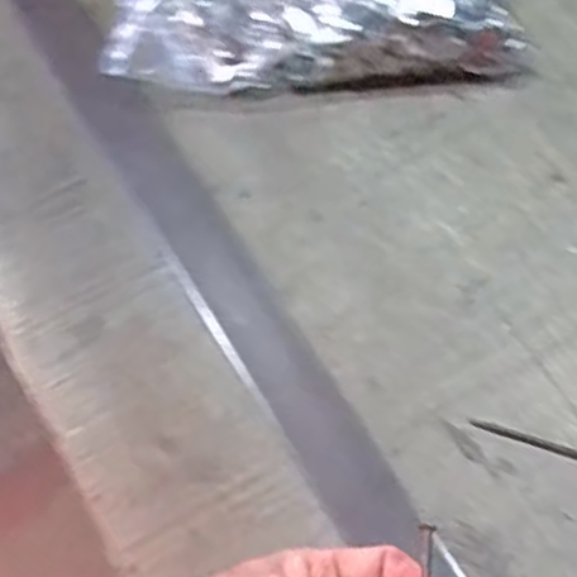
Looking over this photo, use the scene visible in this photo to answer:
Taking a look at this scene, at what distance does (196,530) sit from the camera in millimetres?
516

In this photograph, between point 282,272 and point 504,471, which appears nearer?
point 504,471

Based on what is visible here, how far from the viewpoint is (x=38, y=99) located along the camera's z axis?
0.67 m

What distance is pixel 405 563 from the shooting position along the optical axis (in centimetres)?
39.1

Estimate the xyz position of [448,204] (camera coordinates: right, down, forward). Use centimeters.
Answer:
(10.8, -5.6, 60.9)

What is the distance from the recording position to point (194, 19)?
662mm

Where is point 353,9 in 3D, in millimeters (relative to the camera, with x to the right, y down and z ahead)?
(44, -190, 627)

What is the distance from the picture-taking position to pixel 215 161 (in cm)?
63.4

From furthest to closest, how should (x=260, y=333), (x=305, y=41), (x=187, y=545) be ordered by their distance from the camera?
(x=305, y=41)
(x=260, y=333)
(x=187, y=545)

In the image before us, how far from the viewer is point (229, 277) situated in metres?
0.59

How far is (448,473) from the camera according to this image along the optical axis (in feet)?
1.73

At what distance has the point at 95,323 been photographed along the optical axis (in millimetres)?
582

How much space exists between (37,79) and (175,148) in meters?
0.13

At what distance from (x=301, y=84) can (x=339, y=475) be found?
0.28m

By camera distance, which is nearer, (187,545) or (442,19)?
(187,545)

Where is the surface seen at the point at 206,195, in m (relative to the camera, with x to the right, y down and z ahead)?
(-0.056, -0.063, 0.621)

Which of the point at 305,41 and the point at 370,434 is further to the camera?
the point at 305,41

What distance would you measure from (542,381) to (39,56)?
439 mm

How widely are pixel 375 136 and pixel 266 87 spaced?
0.282 ft

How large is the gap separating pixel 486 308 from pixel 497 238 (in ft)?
0.17

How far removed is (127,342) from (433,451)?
205 mm

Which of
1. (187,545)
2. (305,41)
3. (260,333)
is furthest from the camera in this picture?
(305,41)

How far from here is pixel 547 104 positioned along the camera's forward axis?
643 millimetres
